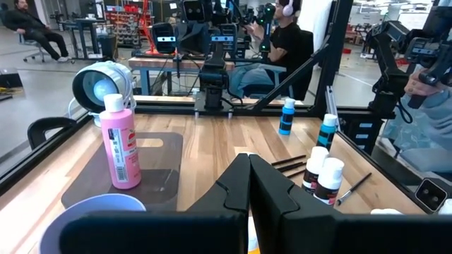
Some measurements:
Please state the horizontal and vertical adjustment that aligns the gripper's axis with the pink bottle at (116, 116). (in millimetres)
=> left: 183 / down: 48
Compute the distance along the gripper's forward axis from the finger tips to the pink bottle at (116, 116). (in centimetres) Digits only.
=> 24.2
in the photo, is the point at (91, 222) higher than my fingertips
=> no
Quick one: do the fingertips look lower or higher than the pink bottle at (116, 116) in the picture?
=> lower
